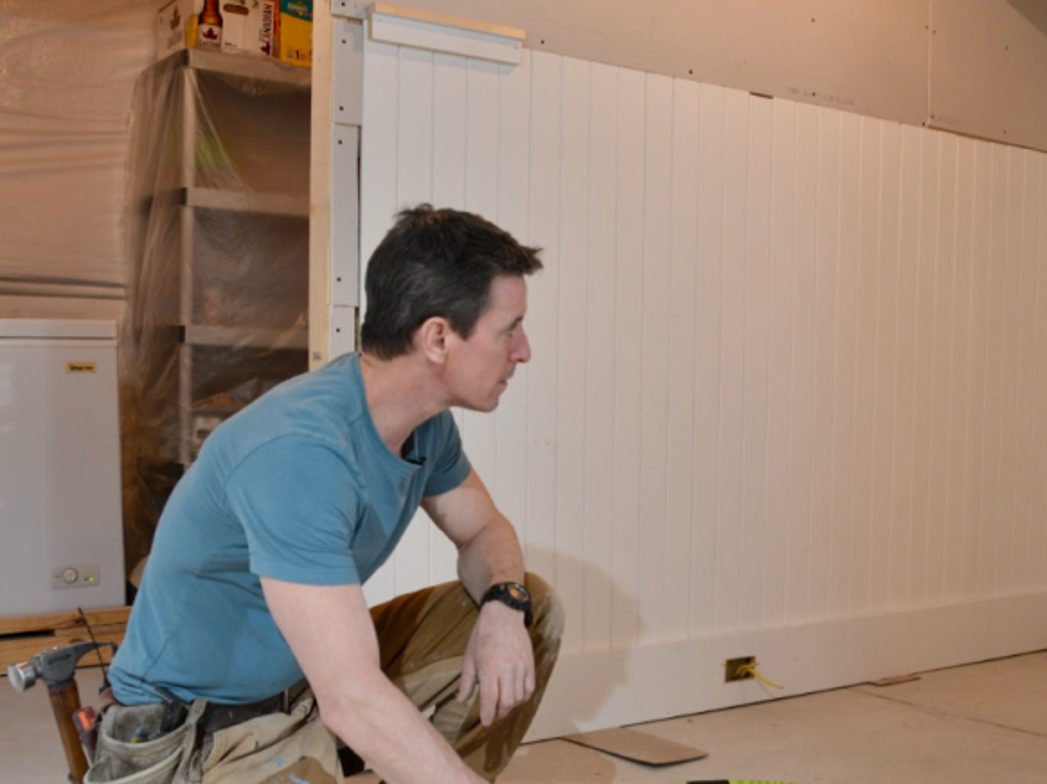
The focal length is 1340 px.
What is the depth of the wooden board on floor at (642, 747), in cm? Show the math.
Edges: (561, 738), (706, 756)
Real size ≈ 34.9 cm
Size in the image = sqrt((706 - 561)^2 + (756 - 738)^2) = 146 px
Depth = focal length * real size / size in the image = 1340 * 34.9 / 146 = 320.3 cm
